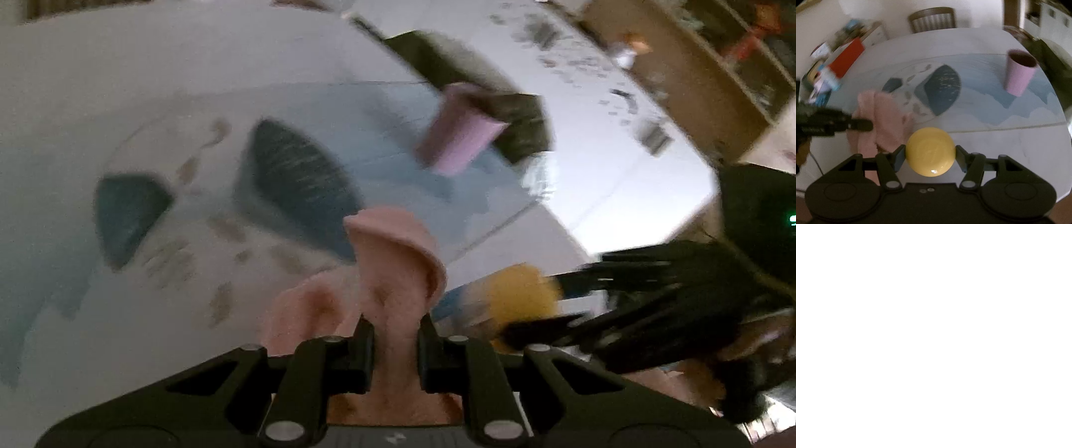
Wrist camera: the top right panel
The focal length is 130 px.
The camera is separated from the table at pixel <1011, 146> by 21.9 centimetres.
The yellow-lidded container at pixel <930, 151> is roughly 5.1 centimetres across.
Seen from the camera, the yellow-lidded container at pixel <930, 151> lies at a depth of 12.1 centimetres.
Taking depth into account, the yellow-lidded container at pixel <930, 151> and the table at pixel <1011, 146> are 19.3 centimetres apart.
